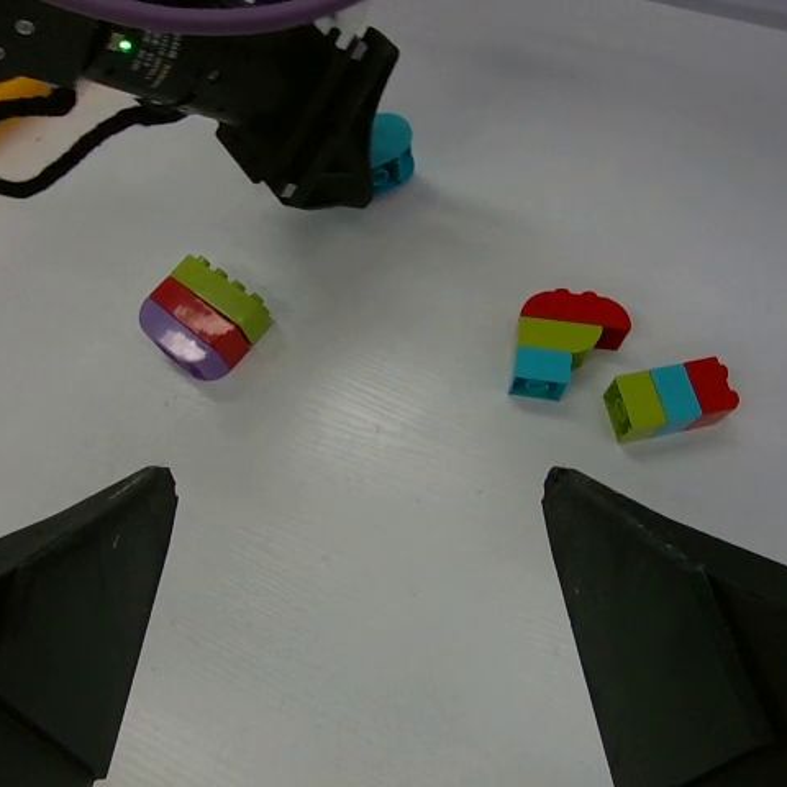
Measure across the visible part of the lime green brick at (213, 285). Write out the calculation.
Physical span ≈ 7.0 cm
Endpoints: (184, 260), (268, 331)
Span in pixels = √((268 - 184)² + (331 - 260)²) = 110 px
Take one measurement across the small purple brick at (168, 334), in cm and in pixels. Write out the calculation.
Physical span ≈ 6.5 cm
Endpoints: (139, 311), (221, 377)
Span in pixels = √((221 - 139)² + (377 - 311)²) = 105 px
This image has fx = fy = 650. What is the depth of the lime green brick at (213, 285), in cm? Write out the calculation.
Distance = focal length · physical span / span in pixels = 650 · 7.0 / 110 = 41.4 cm
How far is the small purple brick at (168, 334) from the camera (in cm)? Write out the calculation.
Distance = focal length · physical span / span in pixels = 650 · 6.5 / 105 = 40.2 cm
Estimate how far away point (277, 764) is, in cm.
33.6
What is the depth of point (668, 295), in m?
0.40
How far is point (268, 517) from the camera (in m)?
0.38
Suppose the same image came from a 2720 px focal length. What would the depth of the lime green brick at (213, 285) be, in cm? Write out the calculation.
Distance = focal length · physical span / span in pixels = 2720 · 7.0 / 110 = 173.1 cm
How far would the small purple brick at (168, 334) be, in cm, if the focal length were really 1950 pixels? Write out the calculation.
Distance = focal length · physical span / span in pixels = 1950 · 6.5 / 105 = 120.7 cm
